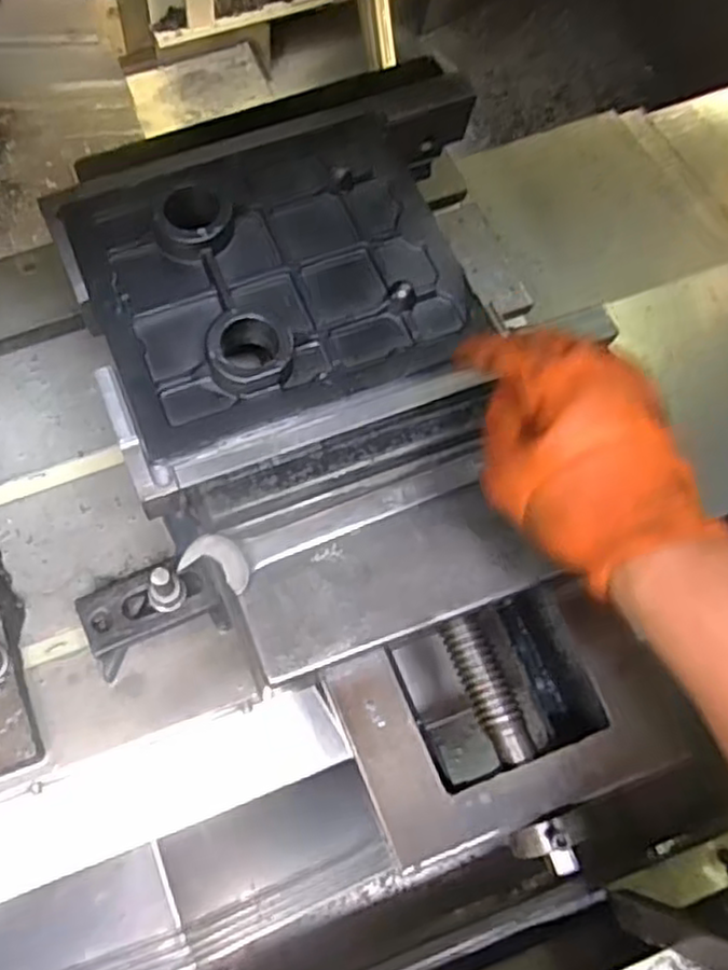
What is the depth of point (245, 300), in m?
0.528
